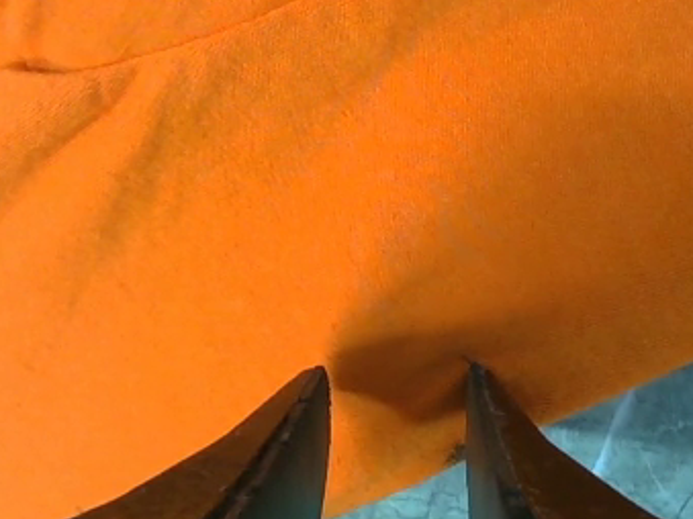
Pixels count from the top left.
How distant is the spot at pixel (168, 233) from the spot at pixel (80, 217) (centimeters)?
I'd say 1.8 cm.
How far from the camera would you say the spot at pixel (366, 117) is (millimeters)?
Close to 128 mm.
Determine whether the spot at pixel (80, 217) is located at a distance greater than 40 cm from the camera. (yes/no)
no
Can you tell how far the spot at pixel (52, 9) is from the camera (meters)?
The spot at pixel (52, 9) sits about 0.138 m away.
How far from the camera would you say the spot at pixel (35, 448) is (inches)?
7.8 in.
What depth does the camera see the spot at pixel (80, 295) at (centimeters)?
Roughly 16.9 cm from the viewpoint.
